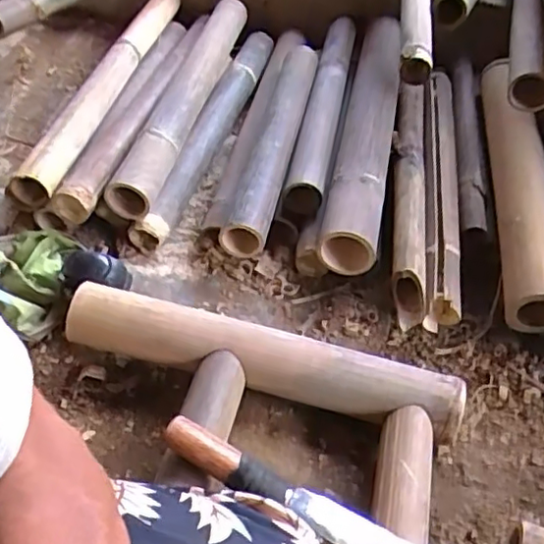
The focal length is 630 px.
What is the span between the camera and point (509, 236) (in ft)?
2.943

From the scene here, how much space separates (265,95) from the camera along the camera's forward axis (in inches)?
40.44

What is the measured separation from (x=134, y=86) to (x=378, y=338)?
24.78 inches

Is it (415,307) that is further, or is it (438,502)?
(415,307)

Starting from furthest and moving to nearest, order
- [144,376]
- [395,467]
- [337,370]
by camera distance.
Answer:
1. [144,376]
2. [337,370]
3. [395,467]

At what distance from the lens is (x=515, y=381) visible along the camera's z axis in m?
0.834

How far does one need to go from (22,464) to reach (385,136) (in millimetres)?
838

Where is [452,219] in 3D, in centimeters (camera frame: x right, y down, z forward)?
(28.2, -8.2, 99.4)

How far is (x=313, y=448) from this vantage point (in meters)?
0.745

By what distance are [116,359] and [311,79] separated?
24.18 inches

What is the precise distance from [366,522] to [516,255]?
0.470 m

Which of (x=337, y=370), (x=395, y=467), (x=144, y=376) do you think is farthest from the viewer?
(x=144, y=376)

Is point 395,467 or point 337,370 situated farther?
point 337,370

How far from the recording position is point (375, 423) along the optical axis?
2.410 ft

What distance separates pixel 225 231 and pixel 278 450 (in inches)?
12.20

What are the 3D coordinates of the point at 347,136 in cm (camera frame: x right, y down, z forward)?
(12.3, -22.1, 103.7)

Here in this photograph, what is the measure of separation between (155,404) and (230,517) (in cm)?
32.8

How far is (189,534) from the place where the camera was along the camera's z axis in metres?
0.466

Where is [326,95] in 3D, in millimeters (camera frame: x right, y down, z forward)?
(92, -297, 1068)

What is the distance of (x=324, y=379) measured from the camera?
730mm

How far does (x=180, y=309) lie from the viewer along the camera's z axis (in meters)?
0.762

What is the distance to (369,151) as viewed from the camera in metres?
0.935
